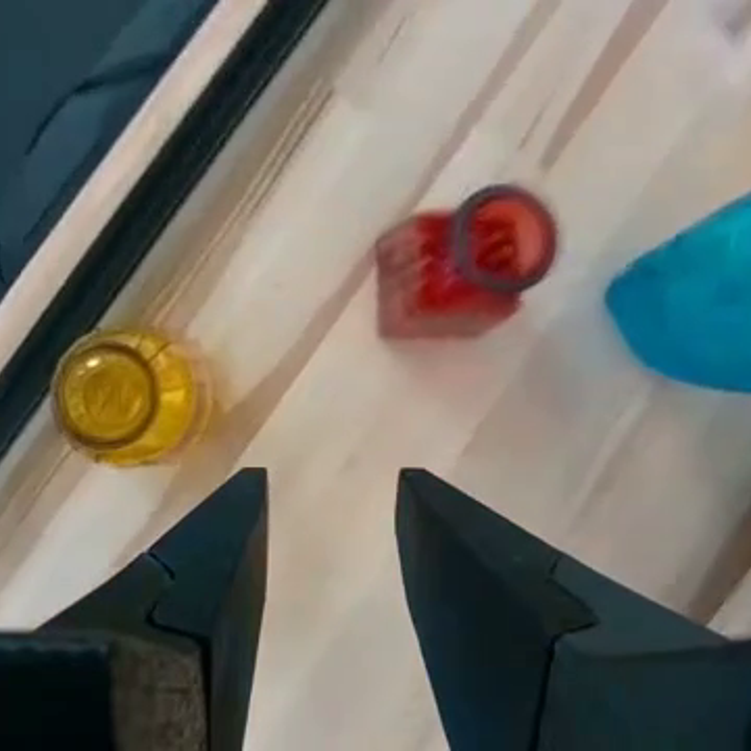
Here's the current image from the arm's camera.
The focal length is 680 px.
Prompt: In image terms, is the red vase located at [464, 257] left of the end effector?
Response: No.

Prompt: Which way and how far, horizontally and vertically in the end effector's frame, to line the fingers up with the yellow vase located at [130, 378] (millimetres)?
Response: Left: 60 mm / down: 21 mm.

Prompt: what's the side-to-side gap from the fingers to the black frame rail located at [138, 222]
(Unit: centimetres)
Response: Left: 8.0 cm.

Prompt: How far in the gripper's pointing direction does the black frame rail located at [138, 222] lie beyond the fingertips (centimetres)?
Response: Around 24.0 cm.

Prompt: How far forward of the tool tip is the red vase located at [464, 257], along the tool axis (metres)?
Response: Around 0.132 m.

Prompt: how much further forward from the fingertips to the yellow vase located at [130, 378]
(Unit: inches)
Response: Around 4.6 in.

